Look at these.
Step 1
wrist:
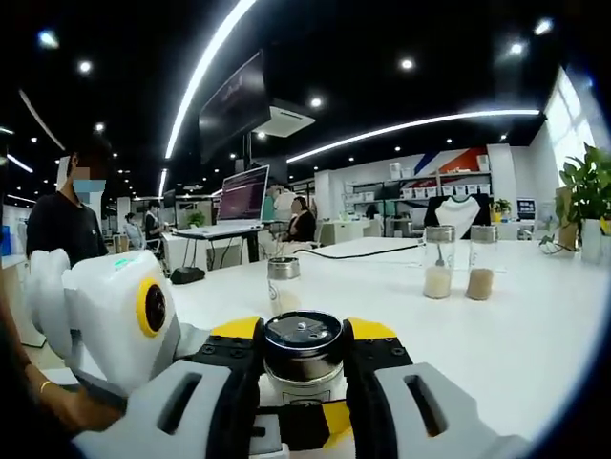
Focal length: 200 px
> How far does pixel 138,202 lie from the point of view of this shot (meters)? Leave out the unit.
4.61
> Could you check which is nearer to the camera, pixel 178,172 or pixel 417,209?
pixel 417,209
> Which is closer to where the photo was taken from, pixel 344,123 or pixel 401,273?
pixel 401,273
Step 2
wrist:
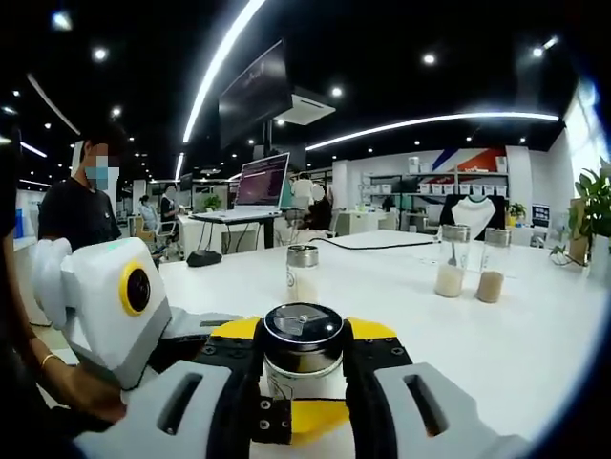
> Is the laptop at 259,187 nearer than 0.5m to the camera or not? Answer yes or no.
No
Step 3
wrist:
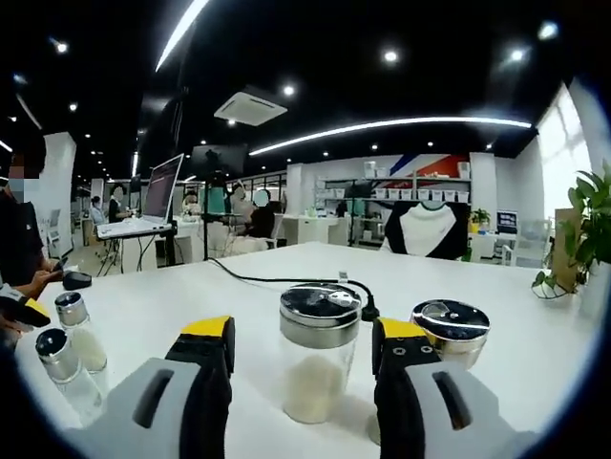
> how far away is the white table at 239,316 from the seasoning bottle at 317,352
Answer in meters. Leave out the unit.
0.24
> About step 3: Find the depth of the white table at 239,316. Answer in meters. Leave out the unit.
0.31
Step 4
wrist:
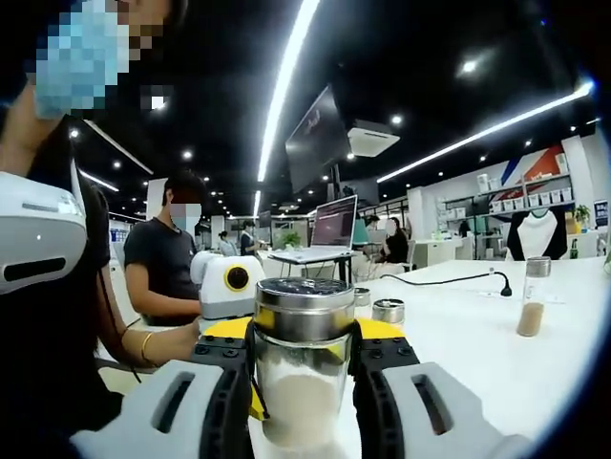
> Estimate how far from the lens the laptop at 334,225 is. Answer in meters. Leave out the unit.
0.96
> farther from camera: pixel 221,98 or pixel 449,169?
pixel 449,169
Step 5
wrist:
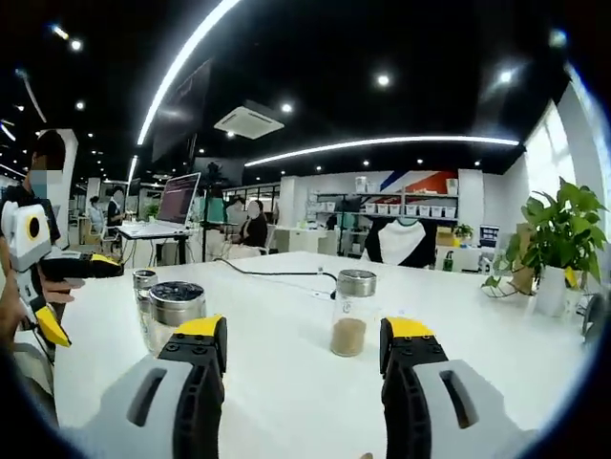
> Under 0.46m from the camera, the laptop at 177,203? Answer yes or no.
No
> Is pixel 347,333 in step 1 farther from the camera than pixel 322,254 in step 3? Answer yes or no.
No
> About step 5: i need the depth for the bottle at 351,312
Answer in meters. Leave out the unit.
0.25
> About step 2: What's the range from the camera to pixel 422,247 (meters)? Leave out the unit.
0.68
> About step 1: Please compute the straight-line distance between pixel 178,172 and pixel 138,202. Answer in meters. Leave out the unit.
1.65
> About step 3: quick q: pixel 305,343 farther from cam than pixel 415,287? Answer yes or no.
No
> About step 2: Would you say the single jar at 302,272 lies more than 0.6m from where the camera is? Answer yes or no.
No
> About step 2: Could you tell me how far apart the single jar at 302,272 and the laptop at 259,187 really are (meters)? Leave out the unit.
0.66
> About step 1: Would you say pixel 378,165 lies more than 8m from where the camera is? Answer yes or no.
No
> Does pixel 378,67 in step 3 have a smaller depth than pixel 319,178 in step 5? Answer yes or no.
Yes
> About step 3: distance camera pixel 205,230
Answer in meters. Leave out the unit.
1.75
